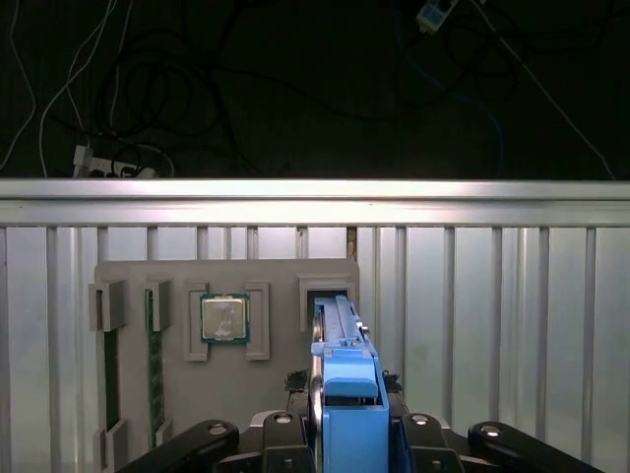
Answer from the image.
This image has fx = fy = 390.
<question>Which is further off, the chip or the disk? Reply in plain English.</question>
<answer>That would be the chip.</answer>
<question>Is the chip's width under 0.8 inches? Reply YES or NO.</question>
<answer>NO</answer>
